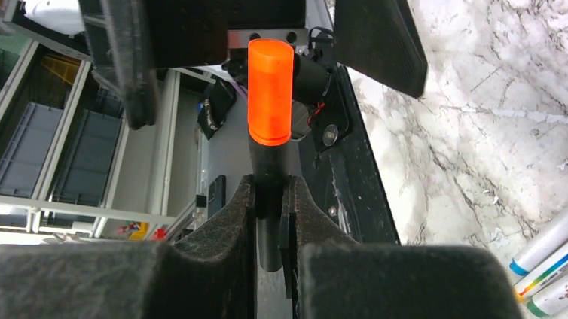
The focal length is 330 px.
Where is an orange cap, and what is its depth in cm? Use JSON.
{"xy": [269, 51], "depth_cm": 10.9}
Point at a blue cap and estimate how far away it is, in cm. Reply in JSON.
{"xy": [517, 270], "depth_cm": 22.2}
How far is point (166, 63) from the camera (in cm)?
15.7
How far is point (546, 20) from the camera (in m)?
0.254
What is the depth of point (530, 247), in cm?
22.0
